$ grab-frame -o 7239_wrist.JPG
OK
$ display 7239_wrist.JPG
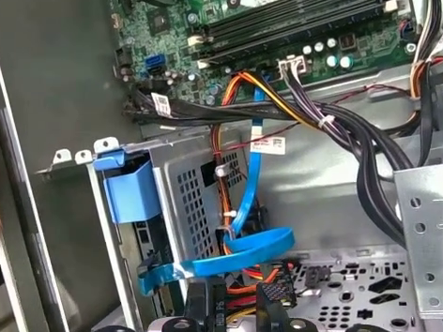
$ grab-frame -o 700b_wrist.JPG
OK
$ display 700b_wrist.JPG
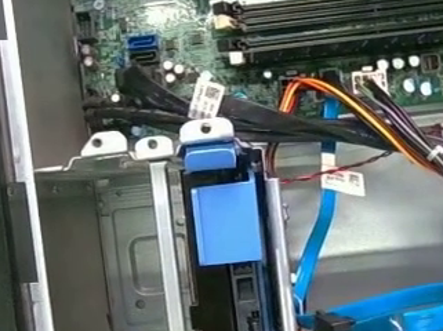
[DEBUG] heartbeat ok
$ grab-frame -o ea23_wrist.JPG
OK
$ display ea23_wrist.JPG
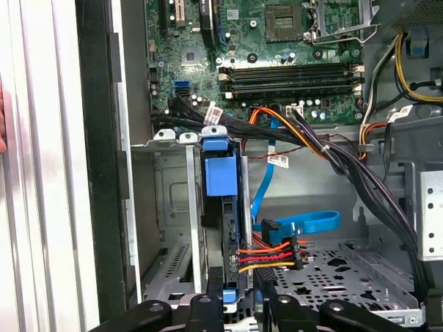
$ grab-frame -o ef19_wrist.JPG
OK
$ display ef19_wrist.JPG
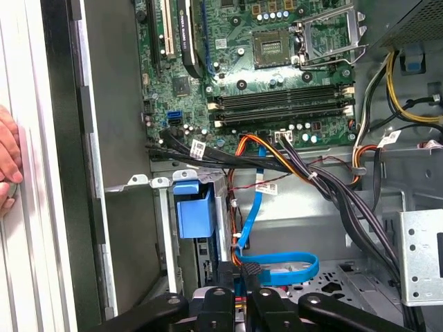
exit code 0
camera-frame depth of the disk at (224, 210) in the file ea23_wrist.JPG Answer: 20.6 centimetres
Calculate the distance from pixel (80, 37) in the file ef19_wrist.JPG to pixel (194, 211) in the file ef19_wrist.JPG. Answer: 14.2 centimetres
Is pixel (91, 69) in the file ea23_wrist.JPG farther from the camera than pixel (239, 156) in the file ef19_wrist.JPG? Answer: nope
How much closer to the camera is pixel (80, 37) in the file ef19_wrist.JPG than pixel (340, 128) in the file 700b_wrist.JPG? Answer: 8.2 centimetres
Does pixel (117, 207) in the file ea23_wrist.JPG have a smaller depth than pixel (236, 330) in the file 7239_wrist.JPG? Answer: yep
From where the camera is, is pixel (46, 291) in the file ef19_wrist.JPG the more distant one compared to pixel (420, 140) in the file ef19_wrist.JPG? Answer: yep
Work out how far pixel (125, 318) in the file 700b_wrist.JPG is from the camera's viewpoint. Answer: 33.5 centimetres
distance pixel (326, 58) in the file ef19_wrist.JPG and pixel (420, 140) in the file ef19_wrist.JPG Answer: 14.4 centimetres
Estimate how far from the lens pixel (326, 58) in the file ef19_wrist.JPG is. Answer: 30.8 centimetres
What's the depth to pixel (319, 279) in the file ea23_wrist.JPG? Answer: 27.3 centimetres
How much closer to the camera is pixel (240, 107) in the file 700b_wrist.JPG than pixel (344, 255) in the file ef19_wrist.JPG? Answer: 8.0 centimetres
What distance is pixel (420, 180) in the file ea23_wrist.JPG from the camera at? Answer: 19.3 centimetres
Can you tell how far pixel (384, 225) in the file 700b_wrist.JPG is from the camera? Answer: 33.4 centimetres
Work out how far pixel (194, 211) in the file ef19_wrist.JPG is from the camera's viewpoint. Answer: 19.1 centimetres
